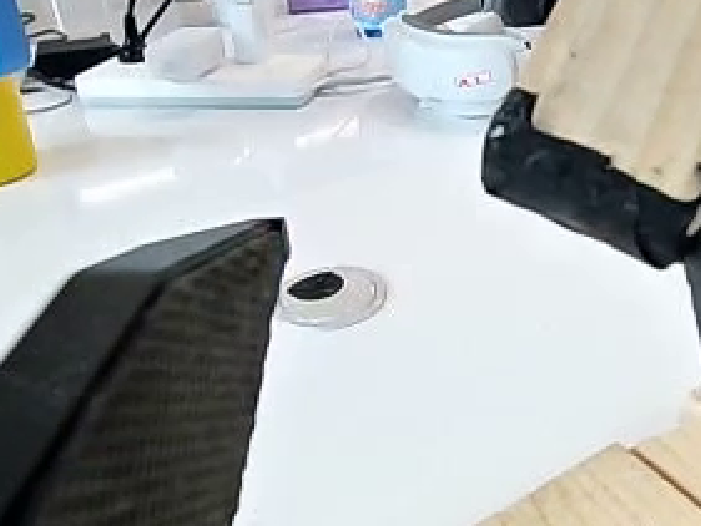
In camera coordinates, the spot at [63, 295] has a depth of 76 mm.
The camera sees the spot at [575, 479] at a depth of 240 mm.
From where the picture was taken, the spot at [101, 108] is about 735 mm away.
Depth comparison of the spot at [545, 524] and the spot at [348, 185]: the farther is the spot at [348, 185].
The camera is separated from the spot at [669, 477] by 236 mm.
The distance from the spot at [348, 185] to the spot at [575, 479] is 317 mm.
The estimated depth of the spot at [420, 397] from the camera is 323 mm.
